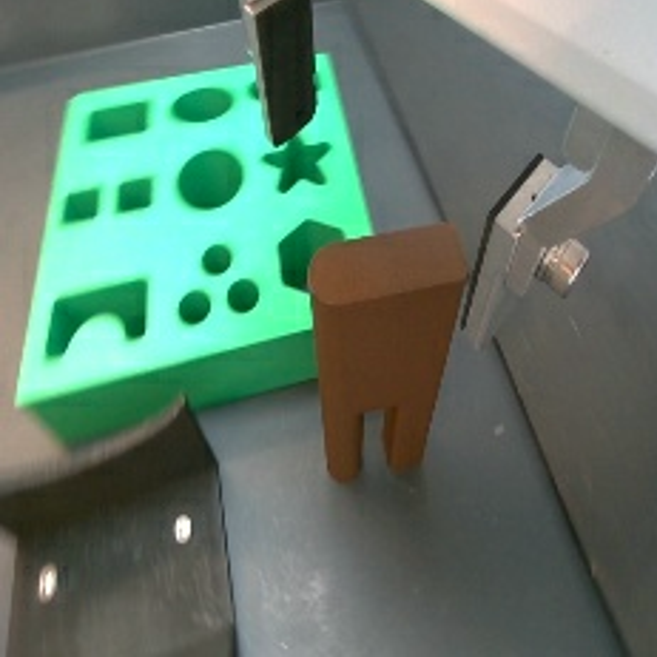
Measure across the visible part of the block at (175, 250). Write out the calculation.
Physical span ~ 23.0 cm
Opposite edges: (38, 275), (369, 217)
Span in pixels = sqrt((369 - 38)**2 + (275 - 217)**2) = 336 px
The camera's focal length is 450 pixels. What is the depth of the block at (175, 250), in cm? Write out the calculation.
Distance from the camera = focal length * physical span / span in pixels = 450 * 23.0 / 336 = 30.8 cm
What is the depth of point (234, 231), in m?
0.318
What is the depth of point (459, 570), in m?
0.266
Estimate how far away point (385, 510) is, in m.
0.281
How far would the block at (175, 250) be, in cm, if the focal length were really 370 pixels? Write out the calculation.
Distance from the camera = focal length * physical span / span in pixels = 370 * 23.0 / 336 = 25.3 cm
